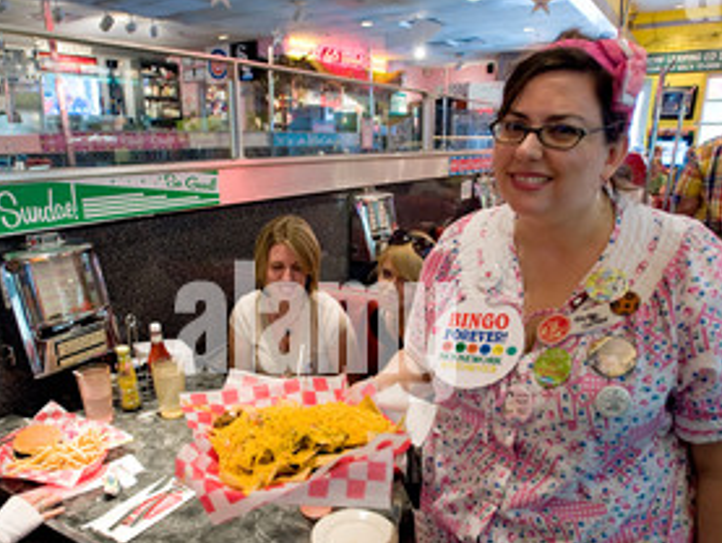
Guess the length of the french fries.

0.190m

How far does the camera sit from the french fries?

1.263m

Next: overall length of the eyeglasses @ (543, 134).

0.133m

